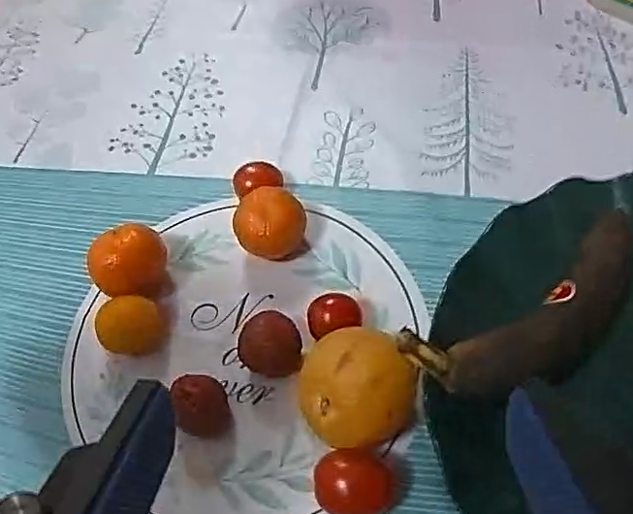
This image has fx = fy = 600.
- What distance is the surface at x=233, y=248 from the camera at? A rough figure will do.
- about 14 inches
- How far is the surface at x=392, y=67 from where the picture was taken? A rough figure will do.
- about 16 inches
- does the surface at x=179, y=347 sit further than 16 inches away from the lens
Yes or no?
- no
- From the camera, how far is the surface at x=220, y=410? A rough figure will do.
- about 11 inches
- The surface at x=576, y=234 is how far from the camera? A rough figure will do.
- about 12 inches
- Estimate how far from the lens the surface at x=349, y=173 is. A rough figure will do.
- about 14 inches
